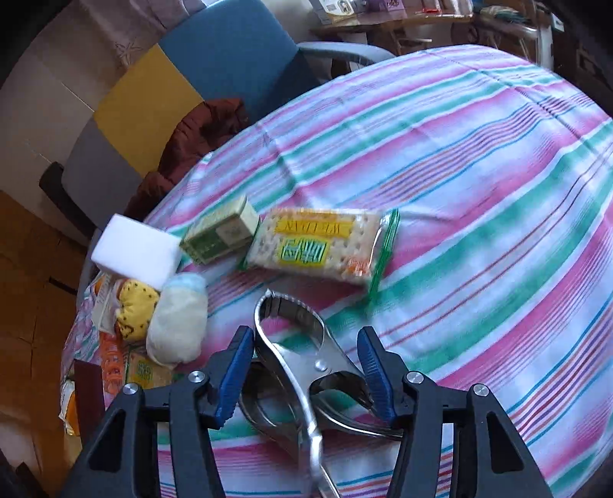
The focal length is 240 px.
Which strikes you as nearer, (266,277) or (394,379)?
(394,379)

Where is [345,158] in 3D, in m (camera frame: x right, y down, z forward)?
(0.036, -0.099, 0.194)

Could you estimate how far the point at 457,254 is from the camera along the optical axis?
0.12m

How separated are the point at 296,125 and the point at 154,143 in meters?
0.71

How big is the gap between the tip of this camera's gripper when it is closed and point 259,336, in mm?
28

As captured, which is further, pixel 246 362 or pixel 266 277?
pixel 266 277

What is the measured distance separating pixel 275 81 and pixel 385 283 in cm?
80.8

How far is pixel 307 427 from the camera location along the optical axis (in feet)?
0.25

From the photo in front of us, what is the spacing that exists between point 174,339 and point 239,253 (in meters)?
0.09

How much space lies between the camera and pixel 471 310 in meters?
0.10

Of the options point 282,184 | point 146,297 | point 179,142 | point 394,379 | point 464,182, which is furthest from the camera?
point 179,142

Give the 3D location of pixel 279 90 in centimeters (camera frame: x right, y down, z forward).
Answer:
(-9.1, -60.9, 63.3)

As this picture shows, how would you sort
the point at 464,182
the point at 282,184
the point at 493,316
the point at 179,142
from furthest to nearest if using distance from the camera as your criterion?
1. the point at 179,142
2. the point at 282,184
3. the point at 464,182
4. the point at 493,316

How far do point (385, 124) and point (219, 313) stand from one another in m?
0.23

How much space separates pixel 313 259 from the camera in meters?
0.14

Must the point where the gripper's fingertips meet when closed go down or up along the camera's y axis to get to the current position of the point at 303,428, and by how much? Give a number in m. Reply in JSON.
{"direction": "down", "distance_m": 0.027}

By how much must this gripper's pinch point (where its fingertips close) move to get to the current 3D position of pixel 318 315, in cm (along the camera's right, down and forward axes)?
(0.7, -0.8, 1.6)

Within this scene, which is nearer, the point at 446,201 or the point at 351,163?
the point at 446,201

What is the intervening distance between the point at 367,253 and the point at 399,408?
0.09 m

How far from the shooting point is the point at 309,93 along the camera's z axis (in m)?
0.28

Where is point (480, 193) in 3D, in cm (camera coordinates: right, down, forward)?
(12.2, -5.3, 12.5)

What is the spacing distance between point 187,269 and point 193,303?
80 millimetres

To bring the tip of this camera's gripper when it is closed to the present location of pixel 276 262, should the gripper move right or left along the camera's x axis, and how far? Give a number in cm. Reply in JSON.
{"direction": "left", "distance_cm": 2.1}

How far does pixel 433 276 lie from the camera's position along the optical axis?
0.402 ft

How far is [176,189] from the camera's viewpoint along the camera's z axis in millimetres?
331

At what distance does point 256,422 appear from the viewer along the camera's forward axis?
0.11 metres

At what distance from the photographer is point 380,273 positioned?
0.13 meters
